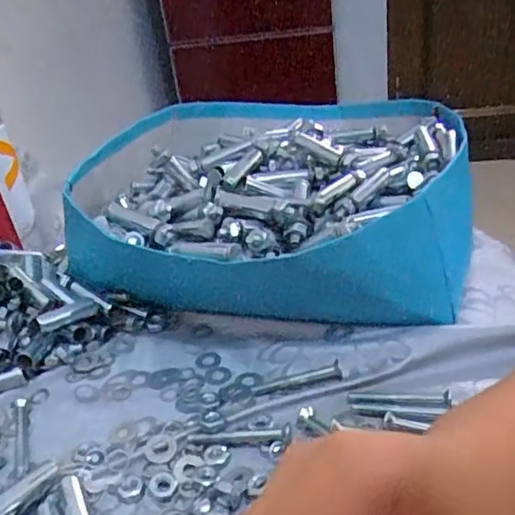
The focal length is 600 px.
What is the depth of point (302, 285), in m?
0.424
